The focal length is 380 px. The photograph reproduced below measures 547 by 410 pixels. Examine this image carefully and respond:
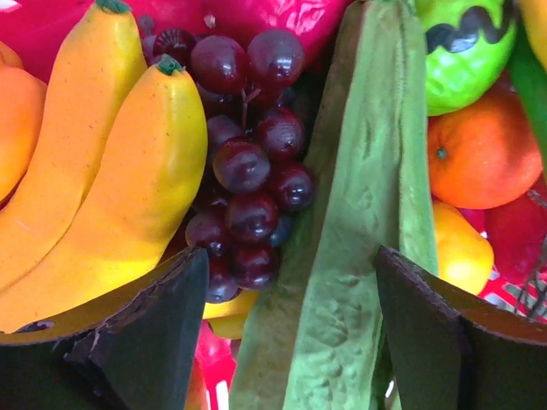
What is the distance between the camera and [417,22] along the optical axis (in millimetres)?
148

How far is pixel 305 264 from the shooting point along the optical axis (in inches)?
5.73

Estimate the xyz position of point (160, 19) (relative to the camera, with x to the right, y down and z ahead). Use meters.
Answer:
(-0.051, -0.083, 0.172)

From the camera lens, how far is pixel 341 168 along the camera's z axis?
0.471ft

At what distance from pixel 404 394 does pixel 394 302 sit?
27 mm

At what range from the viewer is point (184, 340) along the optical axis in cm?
11.7

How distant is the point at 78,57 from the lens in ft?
0.420

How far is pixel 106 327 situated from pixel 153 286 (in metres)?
0.027

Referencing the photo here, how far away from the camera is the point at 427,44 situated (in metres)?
0.168

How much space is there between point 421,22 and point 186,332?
159 mm

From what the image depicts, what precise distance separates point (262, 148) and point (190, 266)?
0.049 metres

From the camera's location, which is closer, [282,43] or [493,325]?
[493,325]

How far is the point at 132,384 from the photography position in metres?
0.081

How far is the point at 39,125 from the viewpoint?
15.9 cm

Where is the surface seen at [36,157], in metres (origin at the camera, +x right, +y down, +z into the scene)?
(-0.093, -0.019, 0.152)

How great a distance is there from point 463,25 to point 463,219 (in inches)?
4.66

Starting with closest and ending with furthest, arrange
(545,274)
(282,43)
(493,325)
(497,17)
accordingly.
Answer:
(493,325), (282,43), (497,17), (545,274)

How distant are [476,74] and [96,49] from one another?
16.4 centimetres

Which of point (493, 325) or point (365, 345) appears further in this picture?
point (365, 345)

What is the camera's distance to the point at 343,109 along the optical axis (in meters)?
0.145

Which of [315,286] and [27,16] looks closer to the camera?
[315,286]

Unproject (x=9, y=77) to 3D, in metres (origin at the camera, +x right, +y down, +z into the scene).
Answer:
(-0.105, -0.050, 0.154)

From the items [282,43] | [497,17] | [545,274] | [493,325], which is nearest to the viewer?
[493,325]
